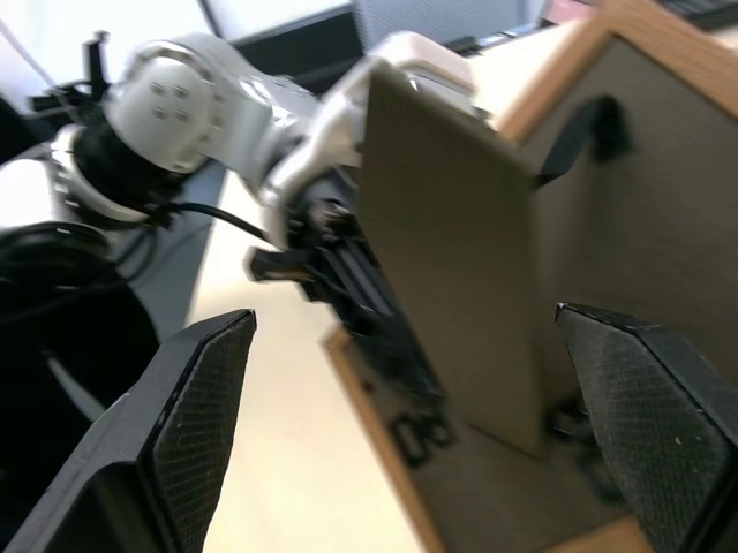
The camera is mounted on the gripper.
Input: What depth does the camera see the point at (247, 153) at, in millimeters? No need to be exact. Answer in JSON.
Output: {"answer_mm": 247}
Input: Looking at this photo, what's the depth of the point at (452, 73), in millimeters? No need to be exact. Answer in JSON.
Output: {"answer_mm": 184}
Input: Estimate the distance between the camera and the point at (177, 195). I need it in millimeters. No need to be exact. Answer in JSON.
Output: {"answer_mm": 294}
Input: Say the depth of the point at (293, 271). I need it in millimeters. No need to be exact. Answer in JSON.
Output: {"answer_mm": 206}
